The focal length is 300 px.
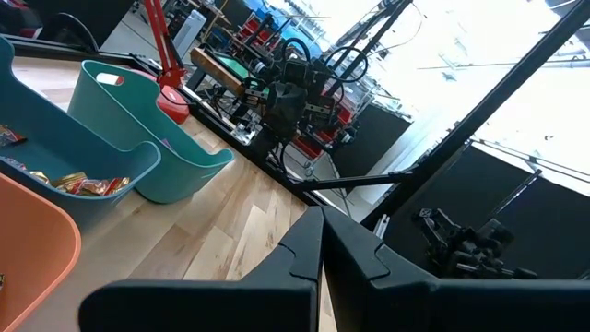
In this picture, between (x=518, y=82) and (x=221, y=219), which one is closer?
(x=221, y=219)

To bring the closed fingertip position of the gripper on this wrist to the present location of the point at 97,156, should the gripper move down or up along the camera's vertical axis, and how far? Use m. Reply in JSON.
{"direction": "up", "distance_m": 0.032}

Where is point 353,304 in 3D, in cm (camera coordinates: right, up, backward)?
(1.3, -3.1, -6.8)

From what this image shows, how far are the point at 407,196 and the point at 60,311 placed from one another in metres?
0.737

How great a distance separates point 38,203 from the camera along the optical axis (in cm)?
17.7

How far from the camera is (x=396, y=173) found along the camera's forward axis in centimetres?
78.0

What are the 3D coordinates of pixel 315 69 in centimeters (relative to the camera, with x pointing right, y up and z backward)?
(4.0, 21.2, -64.0)

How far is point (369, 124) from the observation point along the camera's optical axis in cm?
502.7

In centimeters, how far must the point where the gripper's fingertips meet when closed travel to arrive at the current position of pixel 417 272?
5.1

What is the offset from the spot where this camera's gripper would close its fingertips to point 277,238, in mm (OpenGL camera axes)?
(-44, -105, -425)

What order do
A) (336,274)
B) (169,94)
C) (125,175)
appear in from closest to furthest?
(336,274) < (125,175) < (169,94)

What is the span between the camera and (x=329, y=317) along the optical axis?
1.462 ft

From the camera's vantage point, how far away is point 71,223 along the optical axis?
174mm

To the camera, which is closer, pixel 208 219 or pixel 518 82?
pixel 208 219

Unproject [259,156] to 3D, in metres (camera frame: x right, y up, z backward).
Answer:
(-0.096, 0.032, -0.769)

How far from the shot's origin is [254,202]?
0.584 meters

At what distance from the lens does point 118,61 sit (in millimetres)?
656

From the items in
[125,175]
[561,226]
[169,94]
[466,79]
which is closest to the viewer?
[125,175]

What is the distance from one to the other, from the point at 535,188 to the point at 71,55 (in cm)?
301.5

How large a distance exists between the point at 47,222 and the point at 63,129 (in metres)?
0.174

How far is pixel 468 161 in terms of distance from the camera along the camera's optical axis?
311.7 cm

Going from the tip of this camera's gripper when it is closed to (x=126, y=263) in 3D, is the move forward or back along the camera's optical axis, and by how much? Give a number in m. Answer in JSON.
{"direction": "forward", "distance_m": 0.173}

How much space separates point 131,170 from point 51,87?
231mm

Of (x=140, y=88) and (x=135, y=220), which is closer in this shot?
(x=135, y=220)

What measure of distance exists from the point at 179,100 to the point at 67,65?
198 millimetres

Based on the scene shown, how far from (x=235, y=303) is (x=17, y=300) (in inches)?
9.65

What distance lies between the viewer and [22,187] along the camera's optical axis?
17.5 centimetres
